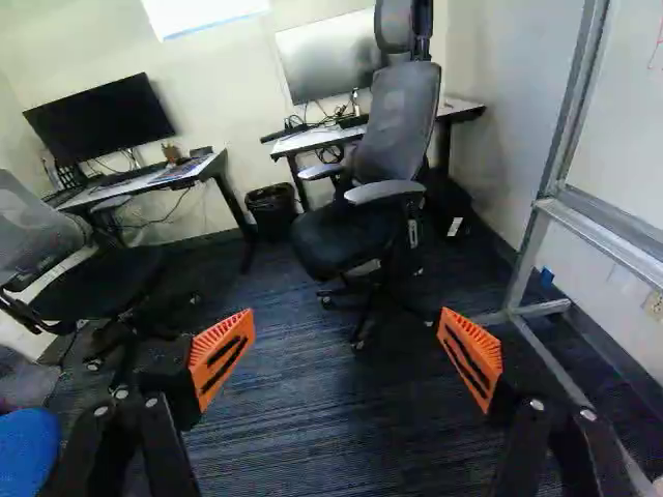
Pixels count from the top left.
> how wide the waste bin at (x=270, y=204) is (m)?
0.32m
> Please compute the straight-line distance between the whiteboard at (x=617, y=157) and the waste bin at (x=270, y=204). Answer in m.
1.84m
